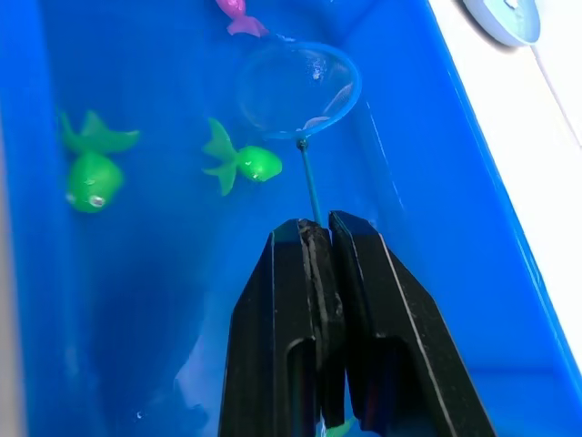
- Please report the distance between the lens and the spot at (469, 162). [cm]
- 17.5 centimetres
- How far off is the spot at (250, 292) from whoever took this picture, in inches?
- 2.5 inches
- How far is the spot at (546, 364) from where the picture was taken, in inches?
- 6.0 inches
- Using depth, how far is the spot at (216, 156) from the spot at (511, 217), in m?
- 0.139 metres
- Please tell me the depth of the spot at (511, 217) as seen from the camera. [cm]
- 16.4 centimetres
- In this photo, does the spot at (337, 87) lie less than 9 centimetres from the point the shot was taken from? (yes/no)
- no
